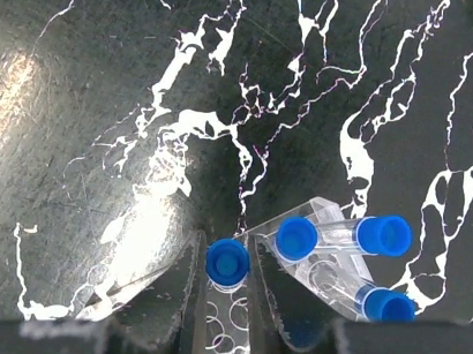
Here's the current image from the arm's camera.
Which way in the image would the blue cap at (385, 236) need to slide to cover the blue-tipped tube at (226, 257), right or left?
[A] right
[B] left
[B]
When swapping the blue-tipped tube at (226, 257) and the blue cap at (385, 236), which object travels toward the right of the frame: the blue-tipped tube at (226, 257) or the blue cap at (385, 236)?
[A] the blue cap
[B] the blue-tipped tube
[B]
